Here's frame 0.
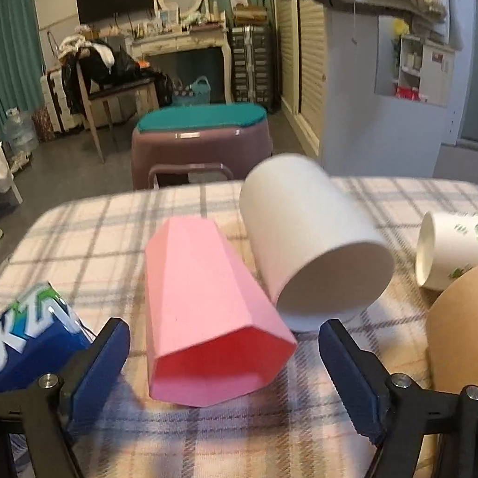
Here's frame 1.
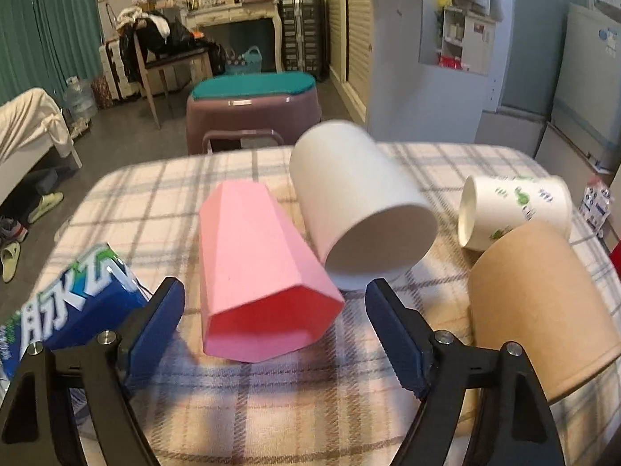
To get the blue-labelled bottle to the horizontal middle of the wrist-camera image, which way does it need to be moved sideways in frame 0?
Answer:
right
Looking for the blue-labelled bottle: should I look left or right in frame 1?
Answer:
left
